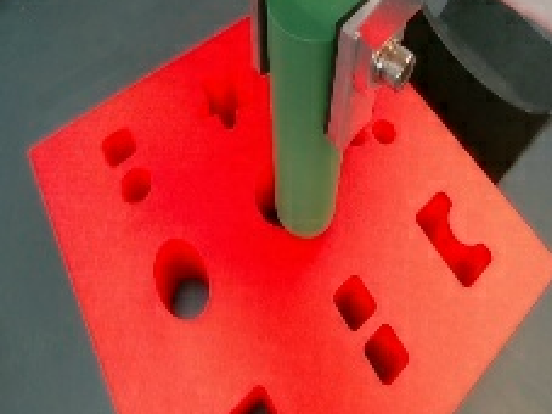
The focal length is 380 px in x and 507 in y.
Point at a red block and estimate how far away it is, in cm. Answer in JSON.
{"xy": [154, 373], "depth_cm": 18.3}
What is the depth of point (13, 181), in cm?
27.5
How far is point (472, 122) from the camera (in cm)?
27.8
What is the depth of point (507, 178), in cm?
29.7
